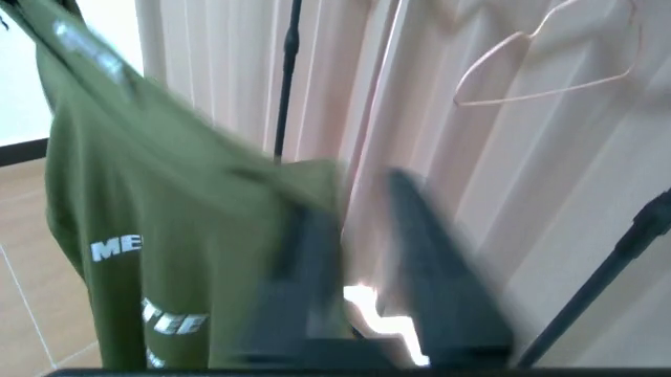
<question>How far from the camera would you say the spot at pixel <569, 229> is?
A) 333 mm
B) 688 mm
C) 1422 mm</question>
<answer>B</answer>
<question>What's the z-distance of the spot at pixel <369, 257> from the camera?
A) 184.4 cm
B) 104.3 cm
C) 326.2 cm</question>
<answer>B</answer>
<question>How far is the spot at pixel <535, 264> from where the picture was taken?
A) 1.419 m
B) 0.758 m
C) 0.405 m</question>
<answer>B</answer>
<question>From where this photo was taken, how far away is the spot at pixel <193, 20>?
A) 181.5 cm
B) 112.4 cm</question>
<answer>B</answer>
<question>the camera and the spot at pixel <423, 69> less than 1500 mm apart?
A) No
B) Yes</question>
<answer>B</answer>
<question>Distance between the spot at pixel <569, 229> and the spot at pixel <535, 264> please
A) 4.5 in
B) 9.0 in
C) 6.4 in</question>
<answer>A</answer>
